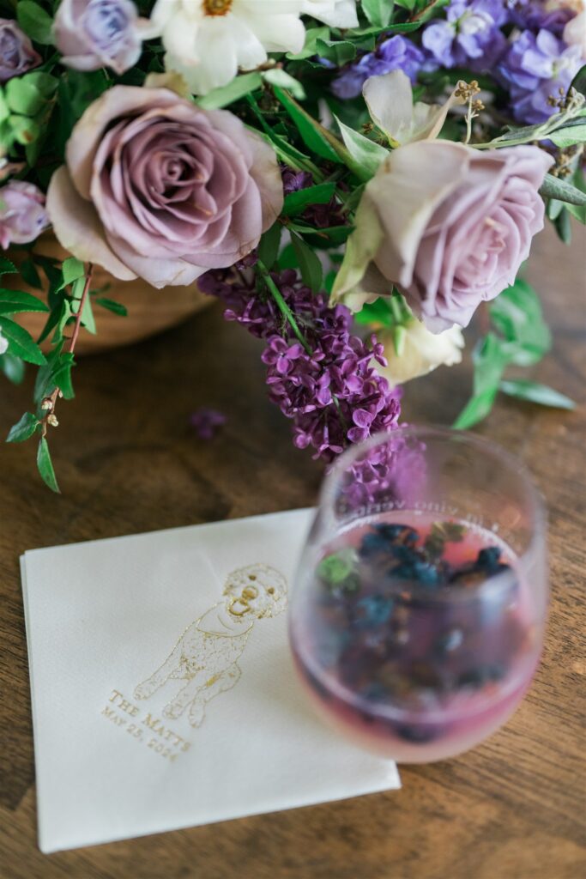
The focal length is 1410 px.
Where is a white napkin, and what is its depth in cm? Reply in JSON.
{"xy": [216, 663], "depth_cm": 53.8}
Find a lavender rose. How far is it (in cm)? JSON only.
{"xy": [161, 187], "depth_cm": 48.7}
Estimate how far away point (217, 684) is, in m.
0.531
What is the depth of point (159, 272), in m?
0.509
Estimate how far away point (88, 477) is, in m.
0.621
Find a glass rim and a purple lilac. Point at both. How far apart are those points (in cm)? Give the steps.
Glass rim: pixel (450, 436), depth ~ 50.5 cm
Purple lilac: pixel (319, 374), depth ~ 54.6 cm
Gap in the image plane ~ 5.2 cm
Depth gap = 54.6 - 50.5 = 4.1 cm
Distance = sqrt(gap in the image plane**2 + depth gap**2) = sqrt(5.2**2 + 4.1**2) = 6.6 cm
